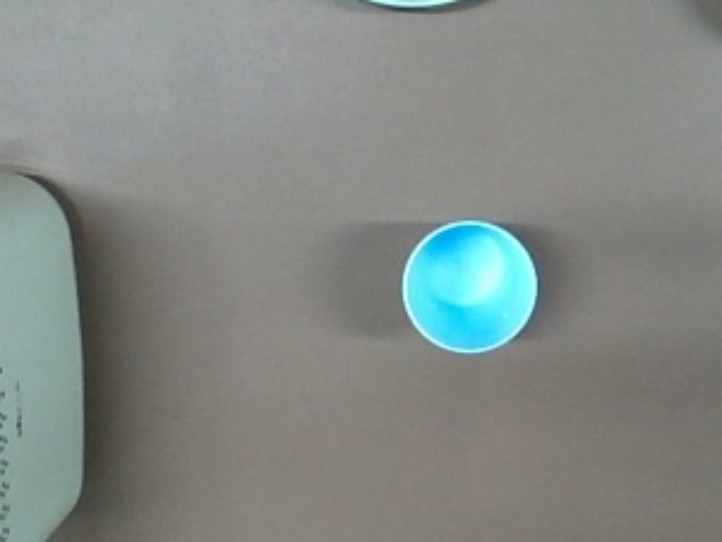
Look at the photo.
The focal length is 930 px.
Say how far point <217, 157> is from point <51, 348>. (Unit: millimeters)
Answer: approximately 162 mm
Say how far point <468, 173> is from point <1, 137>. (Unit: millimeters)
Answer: approximately 312 mm
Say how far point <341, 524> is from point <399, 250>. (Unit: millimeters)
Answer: approximately 198 mm
